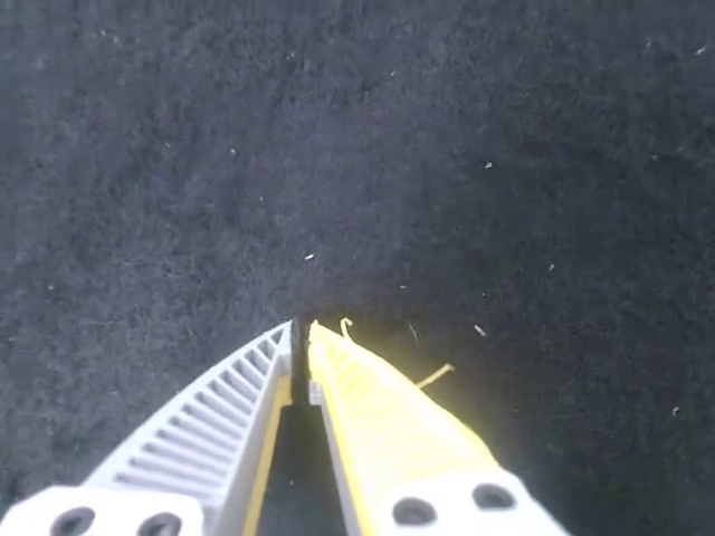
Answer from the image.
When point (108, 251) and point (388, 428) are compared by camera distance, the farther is point (108, 251).
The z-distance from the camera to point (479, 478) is 7.7 cm.
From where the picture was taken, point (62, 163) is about 13.1 cm away.
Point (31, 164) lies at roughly 13.0 cm from the camera.
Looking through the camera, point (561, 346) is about 13.6 cm away.
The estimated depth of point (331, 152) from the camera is 13.6 cm.
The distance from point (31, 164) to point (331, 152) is 7.6 cm.
